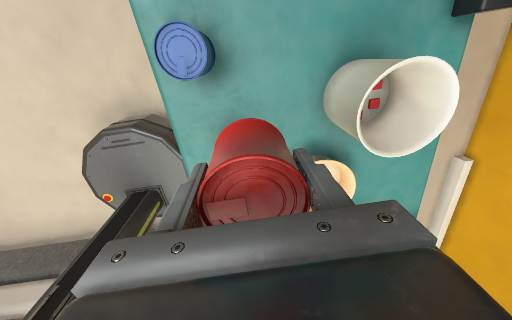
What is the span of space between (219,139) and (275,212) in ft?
0.246

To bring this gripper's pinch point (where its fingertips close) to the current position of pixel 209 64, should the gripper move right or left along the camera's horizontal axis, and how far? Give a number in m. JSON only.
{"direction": "left", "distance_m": 0.064}

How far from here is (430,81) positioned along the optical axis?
0.883 ft

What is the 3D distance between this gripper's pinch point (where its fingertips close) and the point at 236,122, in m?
0.040

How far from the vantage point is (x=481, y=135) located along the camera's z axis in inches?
46.71

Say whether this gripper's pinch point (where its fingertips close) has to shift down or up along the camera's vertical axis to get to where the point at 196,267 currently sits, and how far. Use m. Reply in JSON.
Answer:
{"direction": "down", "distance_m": 0.028}

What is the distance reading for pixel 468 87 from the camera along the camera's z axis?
43.77 inches

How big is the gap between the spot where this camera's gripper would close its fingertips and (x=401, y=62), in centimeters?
21.2

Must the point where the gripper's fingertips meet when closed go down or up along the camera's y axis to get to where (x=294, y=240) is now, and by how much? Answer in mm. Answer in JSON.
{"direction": "down", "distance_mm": 21}

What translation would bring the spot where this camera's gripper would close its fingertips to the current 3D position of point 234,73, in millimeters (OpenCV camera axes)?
(-33, -152, 179)

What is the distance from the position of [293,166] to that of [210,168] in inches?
1.91

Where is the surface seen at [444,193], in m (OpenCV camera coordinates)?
(1.315, 0.234, 1.408)

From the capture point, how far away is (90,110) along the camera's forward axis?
1.067m

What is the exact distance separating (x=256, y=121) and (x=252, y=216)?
7.9cm

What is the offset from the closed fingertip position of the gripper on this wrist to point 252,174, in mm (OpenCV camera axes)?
(2, 3, -50)

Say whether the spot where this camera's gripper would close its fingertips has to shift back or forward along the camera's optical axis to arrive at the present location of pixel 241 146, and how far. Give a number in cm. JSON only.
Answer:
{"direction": "back", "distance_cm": 4.3}

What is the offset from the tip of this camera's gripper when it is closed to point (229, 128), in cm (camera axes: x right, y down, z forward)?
(-1.8, -3.1, 0.3)

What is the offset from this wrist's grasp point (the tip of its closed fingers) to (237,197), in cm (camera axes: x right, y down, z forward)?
(-0.7, 1.7, -4.3)

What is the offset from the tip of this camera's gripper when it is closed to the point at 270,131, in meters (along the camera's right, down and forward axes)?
(0.015, -0.027, -0.009)

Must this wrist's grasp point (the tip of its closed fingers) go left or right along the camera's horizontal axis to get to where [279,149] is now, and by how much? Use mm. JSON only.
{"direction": "right", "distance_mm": 18}
